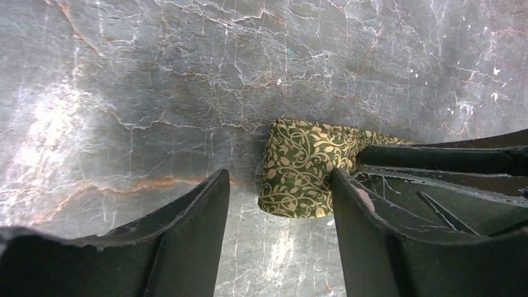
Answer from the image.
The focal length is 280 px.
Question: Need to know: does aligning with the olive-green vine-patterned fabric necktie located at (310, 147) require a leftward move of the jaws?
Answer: no

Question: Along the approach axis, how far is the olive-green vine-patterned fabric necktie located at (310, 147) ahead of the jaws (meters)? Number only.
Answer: 0.01

